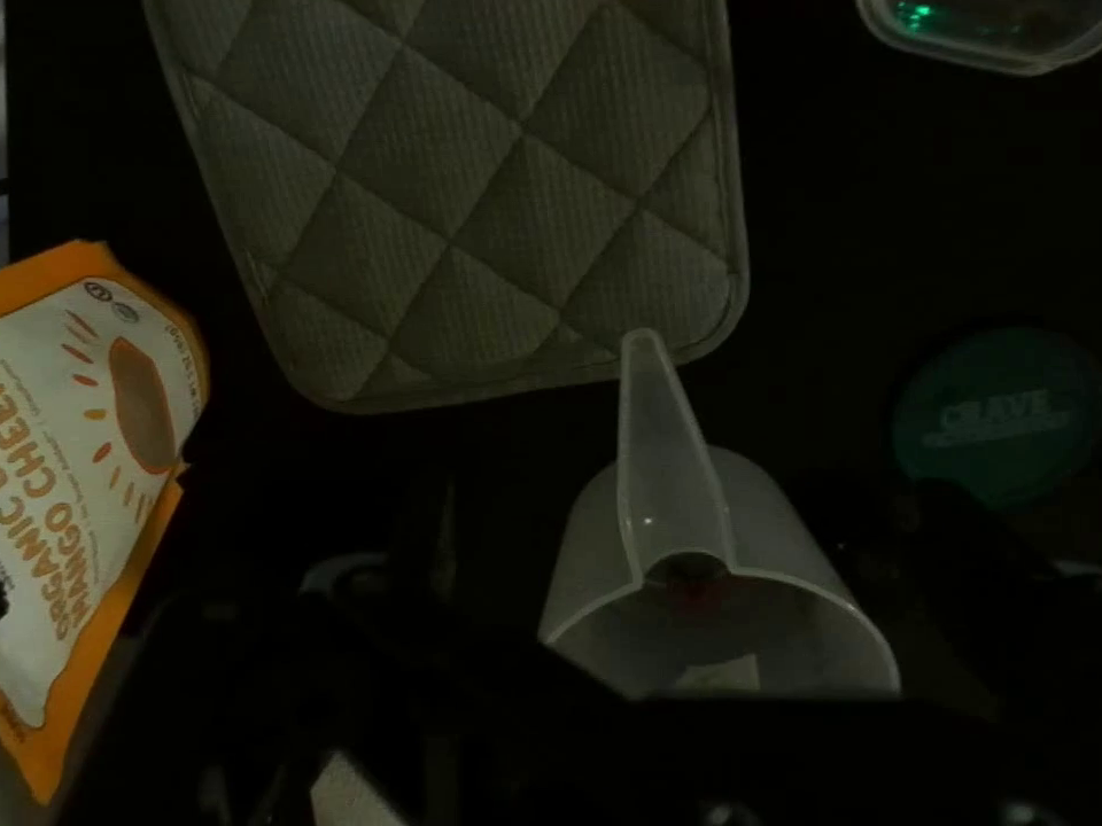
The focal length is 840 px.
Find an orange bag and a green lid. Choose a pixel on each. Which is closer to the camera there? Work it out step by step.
Orange bag: at (23, 382), depth: about 27.9 cm
Green lid: at (1002, 403), depth: about 36.1 cm
Compare the depths: 27.9 < 36.1
Closer: orange bag
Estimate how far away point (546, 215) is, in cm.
33.0
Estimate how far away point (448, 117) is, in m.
0.317
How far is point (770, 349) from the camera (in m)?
0.360
